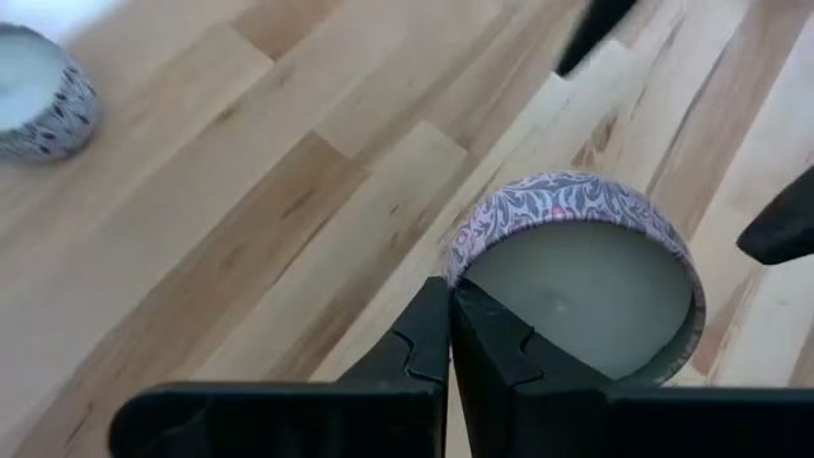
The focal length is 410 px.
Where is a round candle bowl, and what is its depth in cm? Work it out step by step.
Location: (566, 247)
Endpoints: (481, 201), (700, 331)
Size in pixels = sqrt((700 - 481)^2 + (331 - 201)^2) = 255 px
Physical size ≈ 6.3 cm
Depth = focal length * physical size / size in pixels = 410 * 6.3 / 255 = 10.1 cm
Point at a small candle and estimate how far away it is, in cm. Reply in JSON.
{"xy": [589, 280], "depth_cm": 10.7}
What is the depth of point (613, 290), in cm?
10.7
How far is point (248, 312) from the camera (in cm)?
20.6
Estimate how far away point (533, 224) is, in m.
0.094
